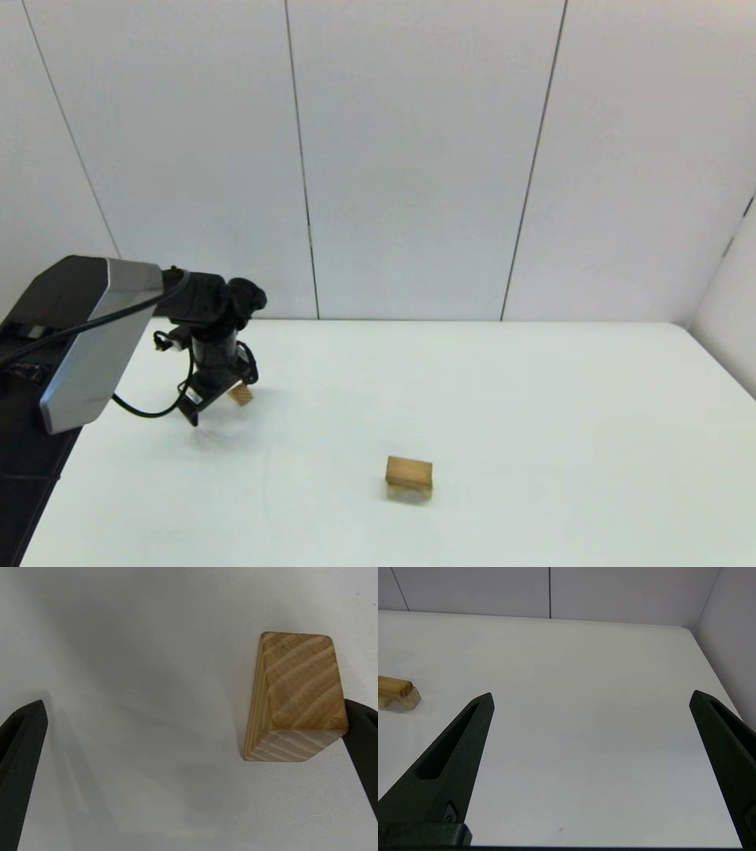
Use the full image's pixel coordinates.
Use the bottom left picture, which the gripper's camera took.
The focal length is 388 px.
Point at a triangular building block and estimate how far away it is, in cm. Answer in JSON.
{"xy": [295, 694], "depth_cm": 12.2}
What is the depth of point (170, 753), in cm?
14.5
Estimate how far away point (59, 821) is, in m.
0.154
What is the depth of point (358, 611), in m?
0.129
